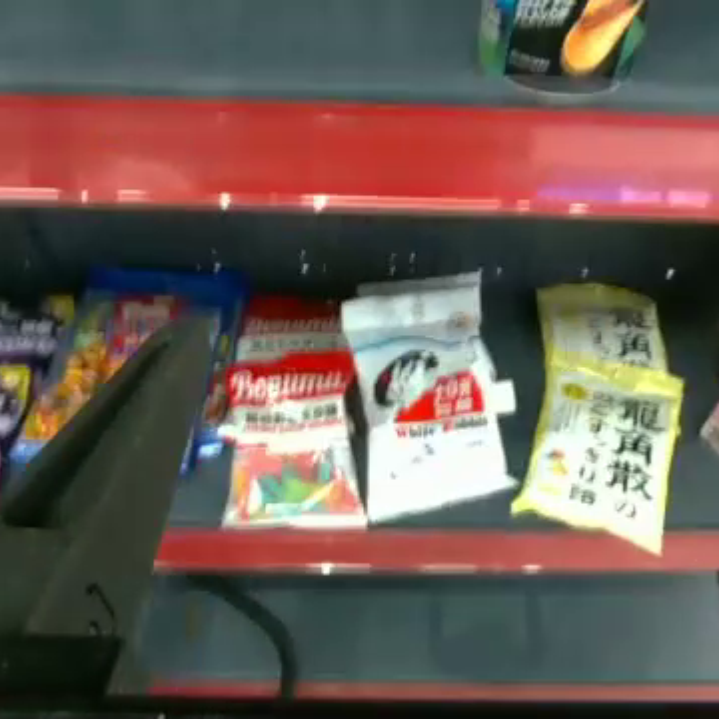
Query: Determine whether the yellow packet is narrower than 200 mm.
Result: Yes
Query: How far from the green can is the yellow packet?
Result: 461 mm
Query: Need to know the nearer one: the green can or the yellow packet.
Result: The green can
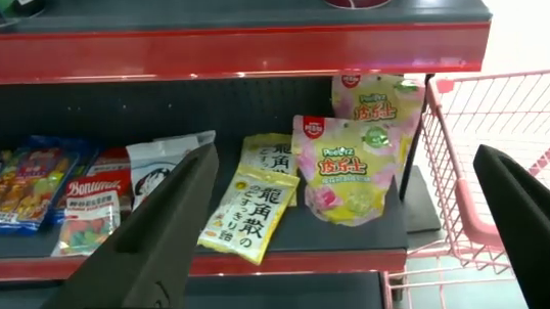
Query: Determine whether the pink-and-green candy bag is narrower than 200 mm.
Result: Yes
